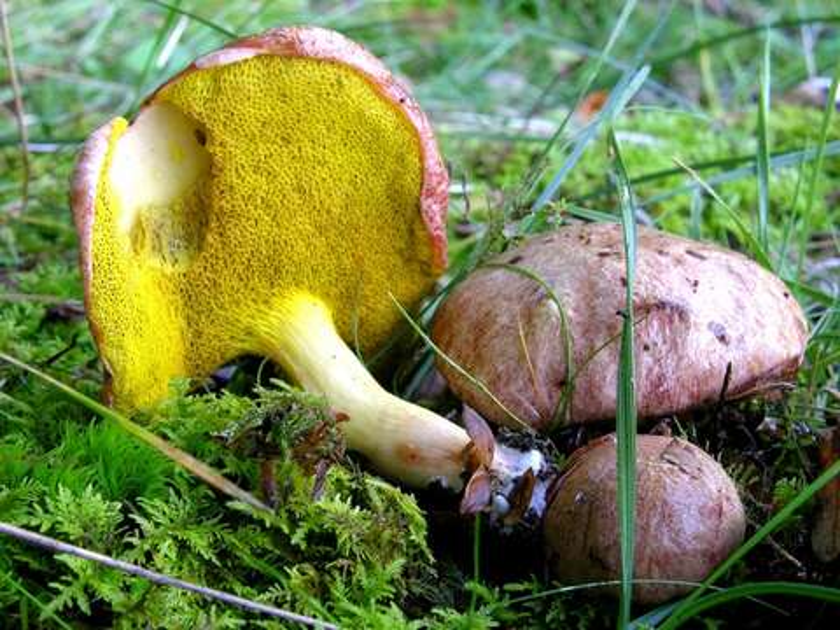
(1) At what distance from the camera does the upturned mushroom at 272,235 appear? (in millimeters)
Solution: 334 mm.
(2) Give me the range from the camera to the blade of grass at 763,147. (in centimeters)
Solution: 37.1 cm.
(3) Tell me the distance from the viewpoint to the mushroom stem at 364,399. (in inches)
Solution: 12.9 in.
